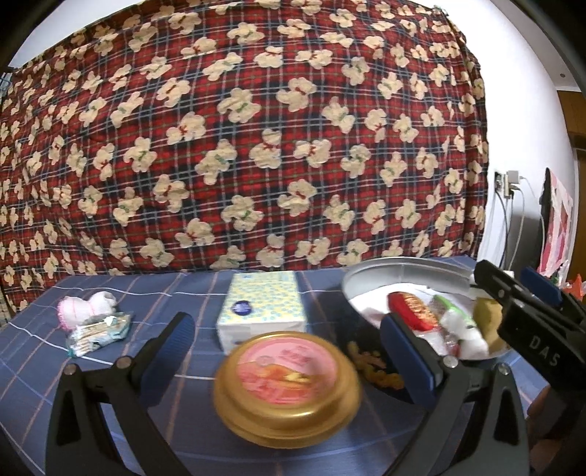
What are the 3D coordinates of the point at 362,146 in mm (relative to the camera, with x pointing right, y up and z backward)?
(155, 214, -407)

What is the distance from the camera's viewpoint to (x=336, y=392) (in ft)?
0.423

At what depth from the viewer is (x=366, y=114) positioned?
389 millimetres

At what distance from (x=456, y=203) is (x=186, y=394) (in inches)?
27.74

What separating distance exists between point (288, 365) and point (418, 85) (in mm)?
661

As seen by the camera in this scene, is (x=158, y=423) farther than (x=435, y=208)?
No

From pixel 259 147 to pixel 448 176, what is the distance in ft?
1.643

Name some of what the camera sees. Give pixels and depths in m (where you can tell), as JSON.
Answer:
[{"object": "tissue box", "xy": [262, 309], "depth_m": 0.233}, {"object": "pink-white sock ball", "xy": [86, 308]}, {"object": "gold lid", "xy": [288, 385], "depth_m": 0.137}, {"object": "round dark-blue tin", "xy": [370, 361], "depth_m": 0.181}, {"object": "wrapped packet", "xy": [97, 331]}, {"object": "red plaid bear-print blanket", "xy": [238, 147], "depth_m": 0.364}]

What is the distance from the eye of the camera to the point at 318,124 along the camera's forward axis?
0.380m

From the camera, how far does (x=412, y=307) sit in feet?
0.686

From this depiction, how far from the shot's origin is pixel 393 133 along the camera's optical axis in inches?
16.46

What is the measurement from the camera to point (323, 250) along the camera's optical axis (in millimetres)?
481

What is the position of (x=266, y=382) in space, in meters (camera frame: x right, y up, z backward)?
(-0.014, -0.093, -0.139)

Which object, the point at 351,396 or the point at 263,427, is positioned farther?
the point at 351,396

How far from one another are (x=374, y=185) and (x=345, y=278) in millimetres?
275

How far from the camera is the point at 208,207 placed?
395 mm

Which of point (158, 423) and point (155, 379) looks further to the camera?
point (158, 423)

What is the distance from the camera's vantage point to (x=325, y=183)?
42.2 centimetres
